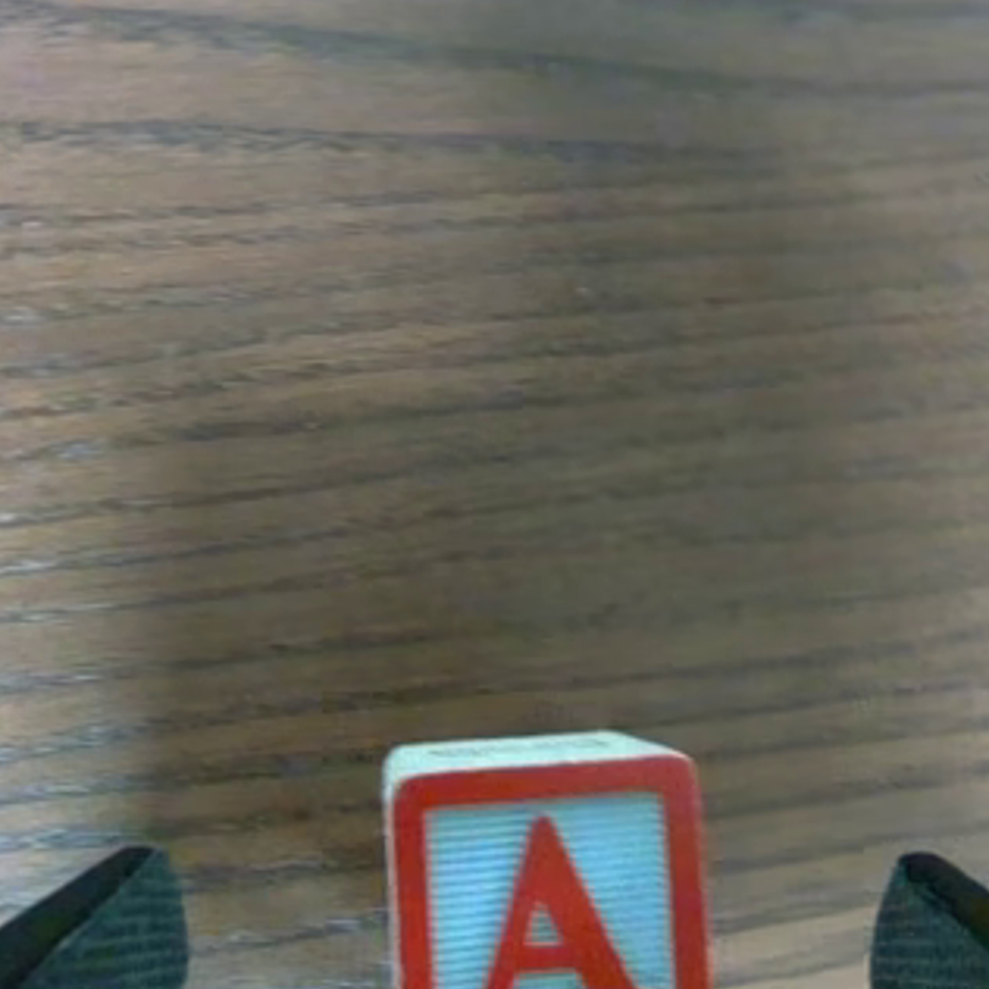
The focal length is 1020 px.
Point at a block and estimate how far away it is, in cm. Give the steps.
Pixel: (546, 824)
Endpoints: (391, 923), (707, 902)
Size in pixels = √((707 − 391)² + (923 − 902)²) = 317 px
Physical size ≈ 2.9 cm
Depth = focal length × physical size / size in pixels = 1020 × 2.9 / 317 = 9.3 cm
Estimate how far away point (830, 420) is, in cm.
13.6
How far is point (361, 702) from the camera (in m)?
0.124
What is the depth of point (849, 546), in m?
0.135
